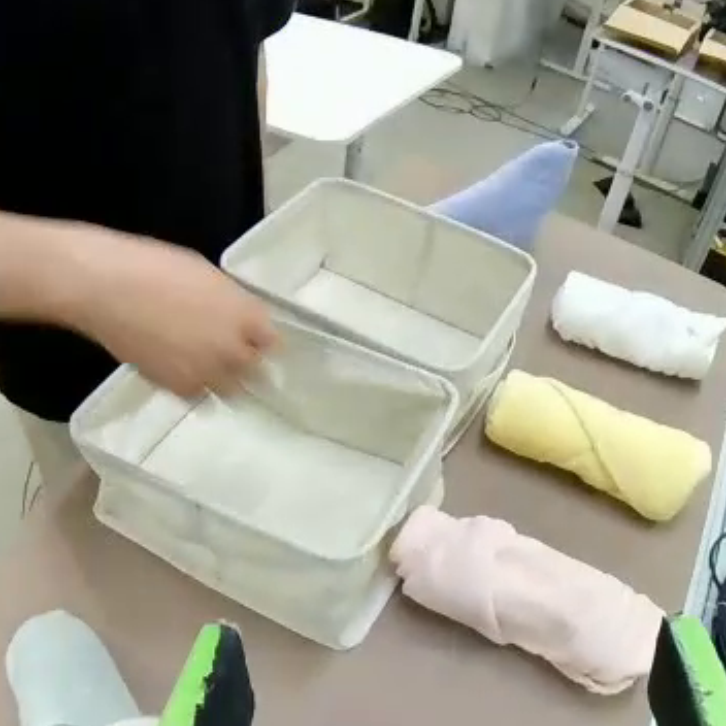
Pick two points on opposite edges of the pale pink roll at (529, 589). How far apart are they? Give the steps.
Actual span ≈ 9.2 cm
Endpoints: (501, 645), (550, 549)
Span in pixels = √((550 − 501)² + (645 − 549)²) = 108 px
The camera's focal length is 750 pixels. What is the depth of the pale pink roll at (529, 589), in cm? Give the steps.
Depth = focal length × actual span / span in pixels = 750 × 9.2 / 108 = 63.9 cm
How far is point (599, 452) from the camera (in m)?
0.731
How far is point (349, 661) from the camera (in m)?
0.606
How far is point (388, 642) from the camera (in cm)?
62.5
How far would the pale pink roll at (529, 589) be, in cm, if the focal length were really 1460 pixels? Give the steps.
Depth = focal length × actual span / span in pixels = 1460 × 9.2 / 108 = 124.4 cm
